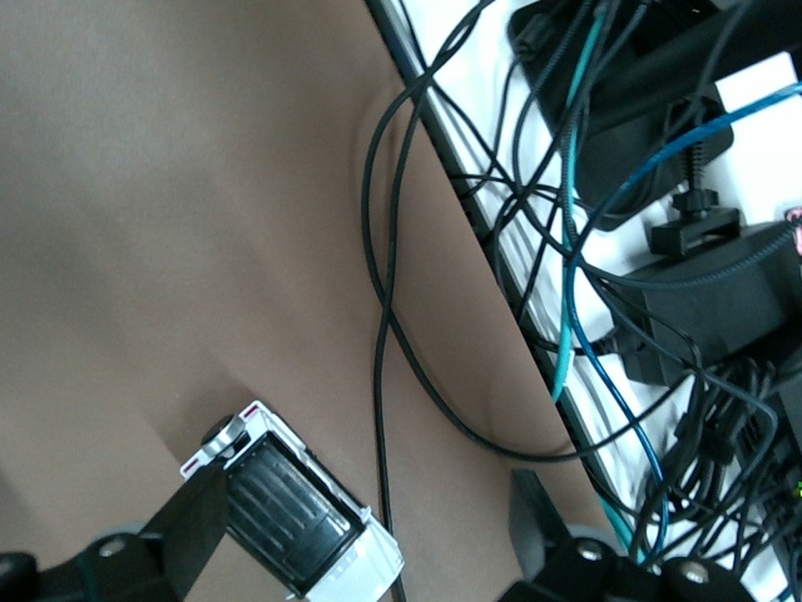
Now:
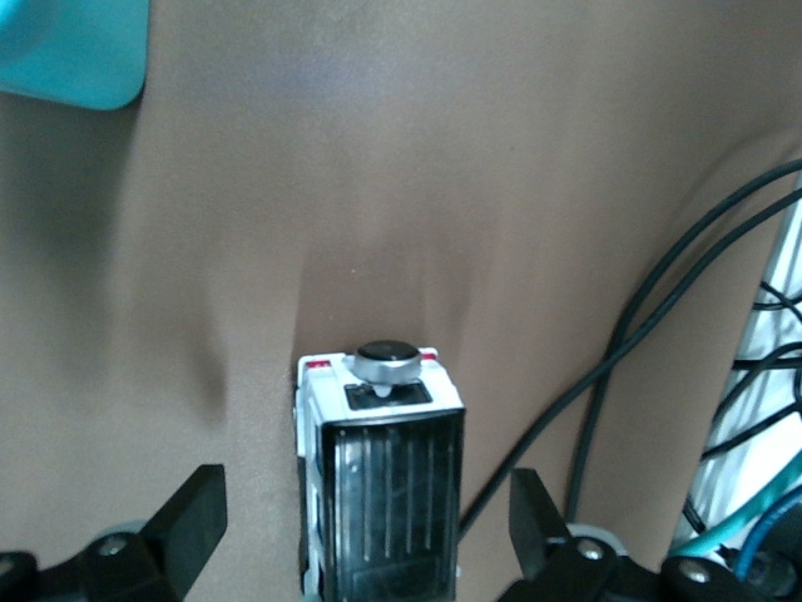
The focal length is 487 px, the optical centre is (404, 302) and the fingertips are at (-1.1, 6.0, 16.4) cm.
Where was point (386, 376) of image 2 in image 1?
[224, 444]
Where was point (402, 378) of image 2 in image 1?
[234, 437]
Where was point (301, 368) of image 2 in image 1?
[183, 474]
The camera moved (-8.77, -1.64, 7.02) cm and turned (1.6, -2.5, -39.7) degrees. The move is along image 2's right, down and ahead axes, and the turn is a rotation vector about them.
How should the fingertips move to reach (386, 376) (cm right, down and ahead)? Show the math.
Match in image 1: (224, 444)
Lens distortion: small
With the camera's turn undone = (224, 444) rotated by (-1.6, 2.5, 39.7) degrees = (193, 316)
Disparity in x = 193 - 386 = -193 px
Pixels from centre = 193 - 404 = -211 px
Depth = (focal length · move right - pixels from centre · move ahead) / disparity = (487 · (-8.77) - (-211) · 7.02) / (-193) = (-4270.99 - (-1481.22)) / (-193) = -2789.77 / (-193) = 14.5 cm
Right of the camera = (x - centre x) · depth / focal length = (386 - 404) · 14.5 / 487 = -0.5 cm
Down from the camera = (y - centre y) · depth / focal length = (376 - 302) · 14.5 / 487 = 2.2 cm
From the fingertips = (right, down, depth) - fingertips = (-0.5, 2.2, 14.5) - (-1.1, 6.0, 16.4) = (0.6, -3.8, -1.9) cm
Would closing now pinch that exact spot? no
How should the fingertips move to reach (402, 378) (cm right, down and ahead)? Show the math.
Match in image 1: (234, 437)
Lens distortion: small
With the camera's turn undone = (234, 437) rotated by (-1.6, 2.5, 39.7) degrees = (205, 317)
Disparity in x = 205 - 402 = -197 px
Pixels from centre = 205 - 404 = -199 px
Depth = (focal length · move right - pixels from centre · move ahead) / disparity = (487 · (-8.77) - (-199) · 7.02) / (-197) = (-4270.99 - (-1396.98)) / (-197) = -2874.01 / (-197) = 14.6 cm
Right of the camera = (x - centre x) · depth / focal length = (402 - 404) · 14.6 / 487 = -0.1 cm
Down from the camera = (y - centre y) · depth / focal length = (378 - 302) · 14.6 / 487 = 2.3 cm
From the fingertips = (right, down, depth) - fingertips = (-0.1, 2.3, 14.6) - (-1.1, 6.0, 16.4) = (1.0, -3.7, -1.8) cm
Would closing now pinch that exact spot? no
